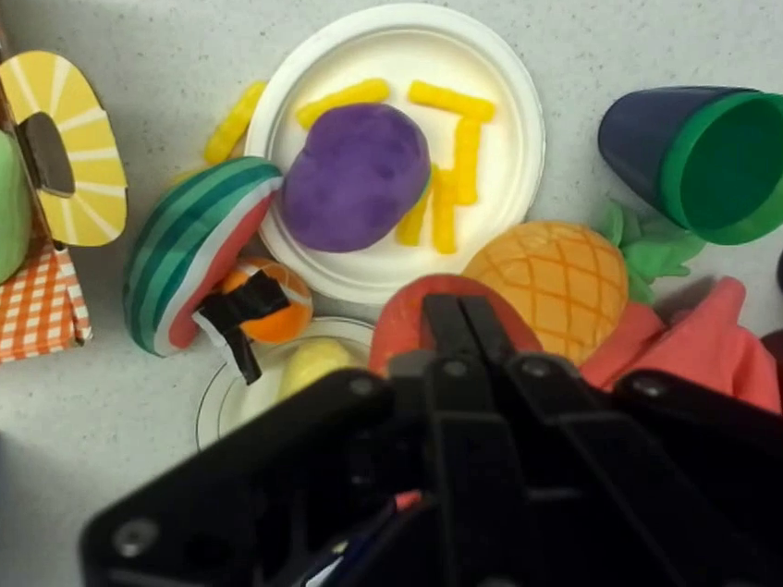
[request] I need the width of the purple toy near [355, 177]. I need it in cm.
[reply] roughly 6.4 cm
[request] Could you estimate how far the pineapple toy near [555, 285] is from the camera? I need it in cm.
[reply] roughly 35.7 cm
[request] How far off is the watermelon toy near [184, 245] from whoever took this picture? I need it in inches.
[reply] roughly 13.2 in
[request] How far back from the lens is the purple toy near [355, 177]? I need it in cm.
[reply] roughly 33.2 cm
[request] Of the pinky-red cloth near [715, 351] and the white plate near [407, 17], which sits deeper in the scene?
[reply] the pinky-red cloth
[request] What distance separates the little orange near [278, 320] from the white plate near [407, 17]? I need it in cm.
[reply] roughly 17.3 cm
